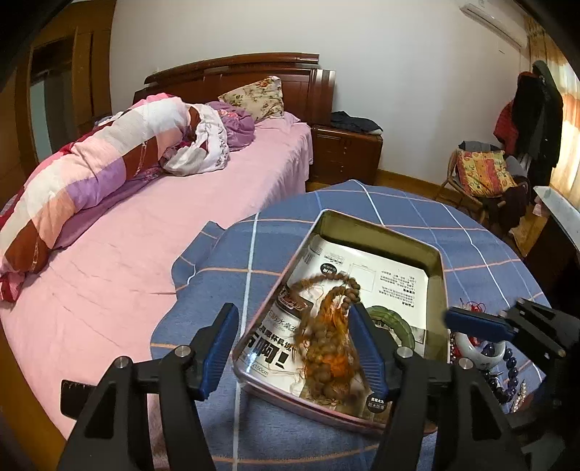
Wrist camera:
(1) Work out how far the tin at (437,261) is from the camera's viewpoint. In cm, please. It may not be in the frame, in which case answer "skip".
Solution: I'd say 21.1 cm.
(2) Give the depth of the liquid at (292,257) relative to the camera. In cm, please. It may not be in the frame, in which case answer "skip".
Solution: skip
